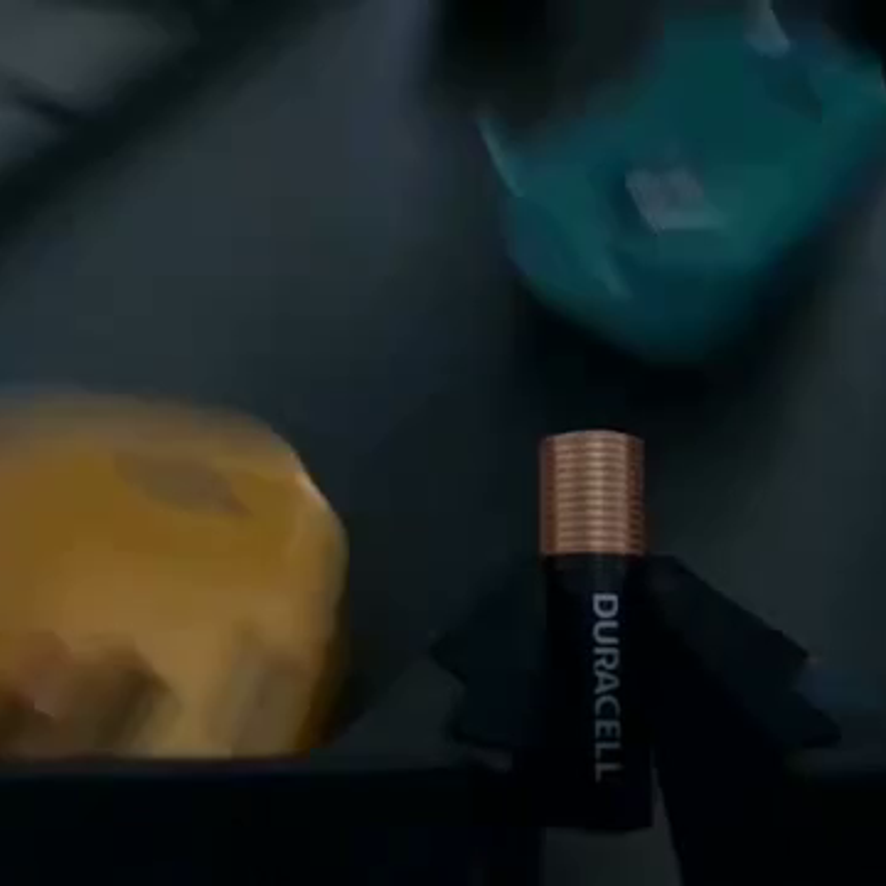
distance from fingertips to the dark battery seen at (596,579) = 1.1 centimeters
